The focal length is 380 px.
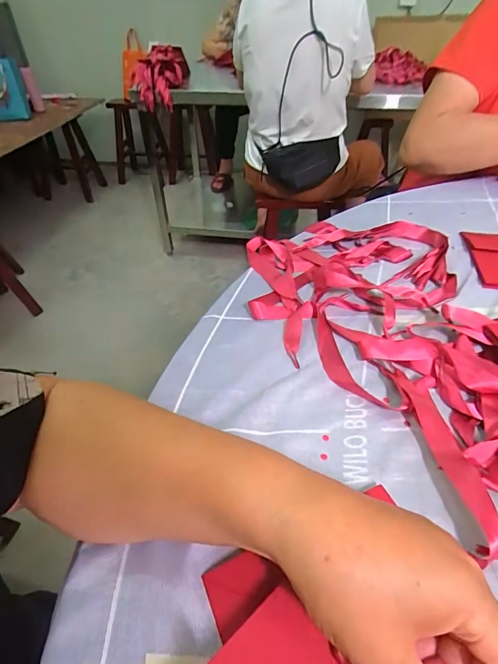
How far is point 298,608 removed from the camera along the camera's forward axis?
0.692 ft

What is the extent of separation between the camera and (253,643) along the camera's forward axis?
20.5cm

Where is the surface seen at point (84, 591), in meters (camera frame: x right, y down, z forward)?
(-0.105, 0.164, 0.241)

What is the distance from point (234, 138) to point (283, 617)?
8.612 ft

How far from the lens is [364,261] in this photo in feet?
1.662

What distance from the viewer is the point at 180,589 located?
238 mm

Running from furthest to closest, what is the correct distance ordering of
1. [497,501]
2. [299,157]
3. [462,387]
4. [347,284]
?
[299,157] → [347,284] → [462,387] → [497,501]

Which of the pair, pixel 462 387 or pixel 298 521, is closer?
pixel 298 521

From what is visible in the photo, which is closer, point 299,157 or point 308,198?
point 299,157

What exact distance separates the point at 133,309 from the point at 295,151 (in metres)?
1.255

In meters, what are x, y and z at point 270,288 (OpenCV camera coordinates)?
(0.027, -0.054, 0.468)

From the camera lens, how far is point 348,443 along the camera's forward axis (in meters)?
0.314

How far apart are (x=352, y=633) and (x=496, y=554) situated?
0.473ft

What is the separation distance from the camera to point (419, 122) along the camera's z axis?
2.303 ft

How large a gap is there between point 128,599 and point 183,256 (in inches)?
81.09

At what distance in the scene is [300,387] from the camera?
351 mm

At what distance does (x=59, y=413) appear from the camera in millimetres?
250

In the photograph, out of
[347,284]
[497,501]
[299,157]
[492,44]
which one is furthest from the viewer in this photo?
[299,157]

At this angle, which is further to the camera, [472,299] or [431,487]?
[472,299]

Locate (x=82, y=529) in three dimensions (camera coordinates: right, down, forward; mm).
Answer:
(-107, 127, 245)

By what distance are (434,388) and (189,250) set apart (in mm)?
1997

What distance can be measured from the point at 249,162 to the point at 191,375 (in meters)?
1.256

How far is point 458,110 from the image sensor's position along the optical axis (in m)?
0.678
